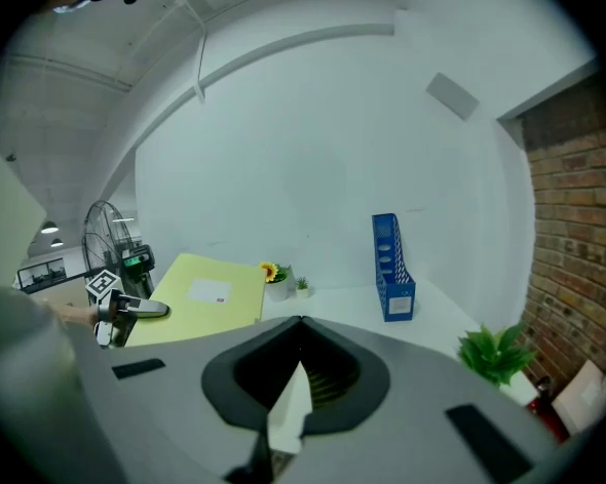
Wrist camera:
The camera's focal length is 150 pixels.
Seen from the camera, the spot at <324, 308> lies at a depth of 0.547 meters.
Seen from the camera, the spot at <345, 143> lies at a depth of 0.569 meters.
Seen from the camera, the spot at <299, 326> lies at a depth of 0.098 meters.
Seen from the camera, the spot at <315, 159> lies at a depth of 0.608 meters.
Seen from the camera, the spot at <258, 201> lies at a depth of 0.700 meters.
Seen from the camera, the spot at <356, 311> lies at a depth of 0.490 meters.
